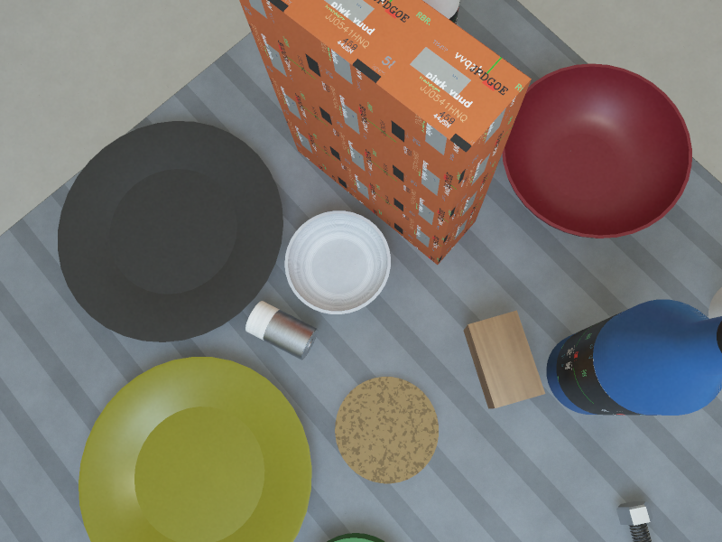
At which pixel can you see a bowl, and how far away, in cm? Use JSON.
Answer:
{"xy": [337, 262], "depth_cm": 63.5}

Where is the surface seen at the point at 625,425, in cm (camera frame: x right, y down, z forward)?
(24.4, 14.3, 58.9)

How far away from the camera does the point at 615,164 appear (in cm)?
63.9

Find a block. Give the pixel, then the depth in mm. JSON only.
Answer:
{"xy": [503, 359], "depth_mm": 566}

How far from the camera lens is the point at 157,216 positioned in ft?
2.154

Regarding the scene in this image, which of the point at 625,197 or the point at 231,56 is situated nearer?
the point at 625,197

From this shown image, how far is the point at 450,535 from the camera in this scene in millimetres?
578

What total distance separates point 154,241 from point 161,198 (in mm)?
46

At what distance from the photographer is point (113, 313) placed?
62.8 cm

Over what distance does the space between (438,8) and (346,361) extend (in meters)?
0.335

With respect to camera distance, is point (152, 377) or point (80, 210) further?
point (80, 210)

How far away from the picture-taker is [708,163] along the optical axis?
1609 millimetres

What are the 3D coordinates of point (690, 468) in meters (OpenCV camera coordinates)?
(0.298, 0.178, 0.578)

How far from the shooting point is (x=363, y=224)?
2.057ft

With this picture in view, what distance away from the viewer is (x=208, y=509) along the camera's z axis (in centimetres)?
59.1

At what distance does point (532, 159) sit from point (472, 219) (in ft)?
0.321

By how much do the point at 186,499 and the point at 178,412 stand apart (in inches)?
3.17

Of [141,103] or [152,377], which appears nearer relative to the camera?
[152,377]

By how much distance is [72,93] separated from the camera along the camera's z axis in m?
1.760
